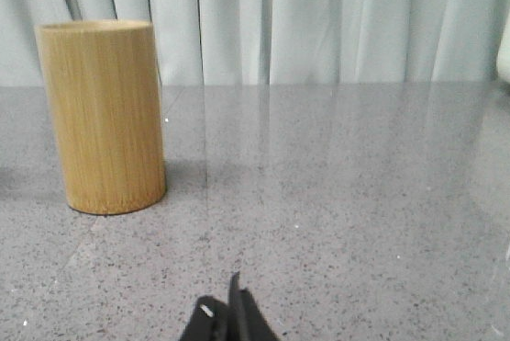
Q: length the bamboo holder near 98,63 please
A: About 15.0 cm.
Q: gripper aperture needed for the bamboo holder near 98,63?
A: About 7.6 cm.
